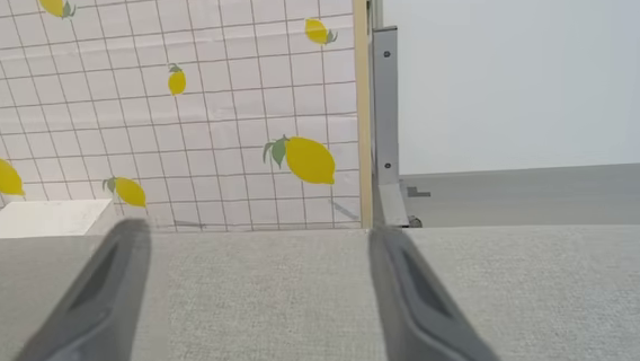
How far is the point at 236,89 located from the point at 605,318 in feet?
2.114

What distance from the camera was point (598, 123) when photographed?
1022 millimetres

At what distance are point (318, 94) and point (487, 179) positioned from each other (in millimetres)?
400

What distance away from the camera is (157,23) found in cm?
82.6

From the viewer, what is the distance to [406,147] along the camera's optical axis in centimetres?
105.4

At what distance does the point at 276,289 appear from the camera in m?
0.367

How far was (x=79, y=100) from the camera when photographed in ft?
2.922

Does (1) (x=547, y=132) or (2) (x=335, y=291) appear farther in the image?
(1) (x=547, y=132)

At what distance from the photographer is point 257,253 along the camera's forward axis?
414 millimetres

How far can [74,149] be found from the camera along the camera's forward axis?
93.5 cm

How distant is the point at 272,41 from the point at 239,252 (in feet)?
1.606

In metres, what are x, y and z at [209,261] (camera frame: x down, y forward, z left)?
(0.059, 0.403, 0.080)

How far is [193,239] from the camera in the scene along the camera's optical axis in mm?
436

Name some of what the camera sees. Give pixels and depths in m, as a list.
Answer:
- lemon-print backdrop panel (150,76): 0.865 m

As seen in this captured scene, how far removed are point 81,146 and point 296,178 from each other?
380 millimetres

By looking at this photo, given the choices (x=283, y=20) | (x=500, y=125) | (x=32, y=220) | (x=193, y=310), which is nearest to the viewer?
(x=193, y=310)

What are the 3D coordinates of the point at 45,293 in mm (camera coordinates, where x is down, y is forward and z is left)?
(81, 375, 194)

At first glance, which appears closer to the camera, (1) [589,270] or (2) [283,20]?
(1) [589,270]
